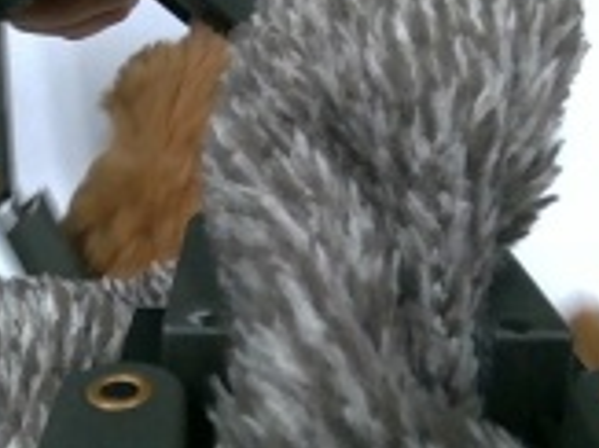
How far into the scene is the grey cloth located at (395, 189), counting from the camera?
3.2 in

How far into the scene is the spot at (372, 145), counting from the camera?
3.3 in

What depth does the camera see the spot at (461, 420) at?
2.8 in

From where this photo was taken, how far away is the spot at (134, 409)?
2.7 in

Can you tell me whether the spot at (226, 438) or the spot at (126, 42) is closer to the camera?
The spot at (226, 438)

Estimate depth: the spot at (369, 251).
3.1 in

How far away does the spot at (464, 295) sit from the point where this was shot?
3.1 in

